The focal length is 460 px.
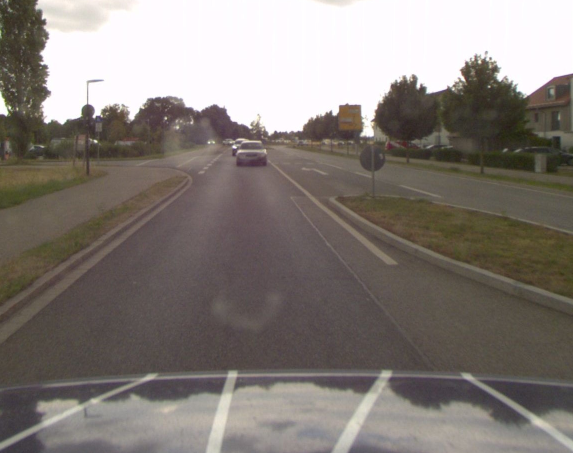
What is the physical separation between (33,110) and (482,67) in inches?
1091

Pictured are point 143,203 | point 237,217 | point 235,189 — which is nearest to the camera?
point 237,217

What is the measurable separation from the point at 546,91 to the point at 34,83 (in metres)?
58.6

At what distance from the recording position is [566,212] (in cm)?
1131

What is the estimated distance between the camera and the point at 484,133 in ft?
83.2

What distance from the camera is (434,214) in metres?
9.83

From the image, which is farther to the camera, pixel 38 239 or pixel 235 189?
pixel 235 189

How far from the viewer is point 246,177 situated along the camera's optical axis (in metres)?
19.6

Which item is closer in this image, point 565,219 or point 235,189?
point 565,219

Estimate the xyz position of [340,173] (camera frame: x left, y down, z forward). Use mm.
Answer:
(-2356, -2518, 21554)

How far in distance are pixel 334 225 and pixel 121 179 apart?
1274 centimetres

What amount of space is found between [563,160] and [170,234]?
36608 mm

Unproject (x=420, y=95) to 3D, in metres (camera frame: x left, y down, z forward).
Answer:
(-10.52, -10.53, 36.59)

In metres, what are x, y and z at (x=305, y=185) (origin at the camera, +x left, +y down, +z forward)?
(-0.55, -1.44, 15.87)

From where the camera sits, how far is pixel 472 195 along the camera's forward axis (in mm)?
13986

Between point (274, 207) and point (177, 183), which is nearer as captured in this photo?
point (274, 207)

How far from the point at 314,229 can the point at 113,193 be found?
25.7 ft

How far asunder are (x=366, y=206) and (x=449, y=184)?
8444 millimetres

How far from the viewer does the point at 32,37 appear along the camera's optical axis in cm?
2685

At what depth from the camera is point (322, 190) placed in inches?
578

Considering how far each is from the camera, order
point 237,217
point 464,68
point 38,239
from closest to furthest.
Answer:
point 38,239
point 237,217
point 464,68

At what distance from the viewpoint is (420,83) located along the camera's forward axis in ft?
123

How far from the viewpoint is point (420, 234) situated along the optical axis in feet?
26.0
